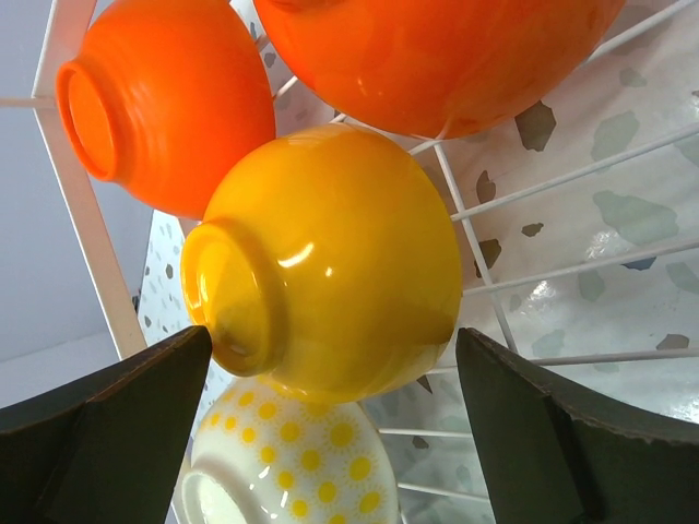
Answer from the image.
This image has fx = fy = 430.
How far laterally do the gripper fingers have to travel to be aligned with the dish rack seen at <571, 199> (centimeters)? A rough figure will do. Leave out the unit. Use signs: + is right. +9
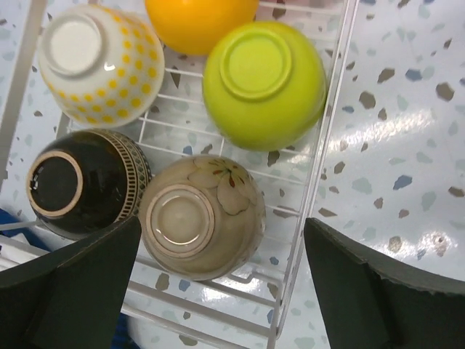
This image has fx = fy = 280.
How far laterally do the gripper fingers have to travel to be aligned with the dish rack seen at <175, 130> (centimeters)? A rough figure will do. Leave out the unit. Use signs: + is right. -6
